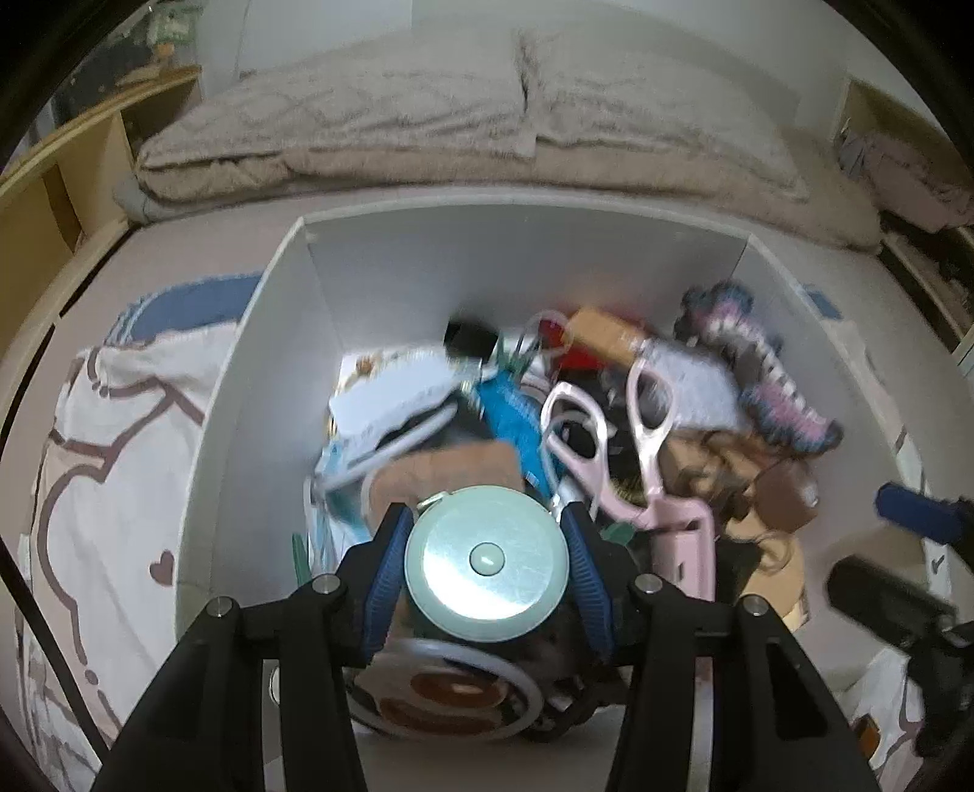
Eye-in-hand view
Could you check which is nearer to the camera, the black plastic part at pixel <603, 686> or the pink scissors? The black plastic part.
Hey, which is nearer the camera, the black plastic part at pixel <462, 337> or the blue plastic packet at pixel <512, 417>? The blue plastic packet.
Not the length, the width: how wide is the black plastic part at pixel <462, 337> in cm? Approx. 3.7 cm.
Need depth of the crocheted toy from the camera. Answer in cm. Approx. 20.3 cm.
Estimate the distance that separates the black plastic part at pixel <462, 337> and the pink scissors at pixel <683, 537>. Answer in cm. Approx. 18.3 cm.
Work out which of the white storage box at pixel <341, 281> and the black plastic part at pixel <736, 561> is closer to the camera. The black plastic part.
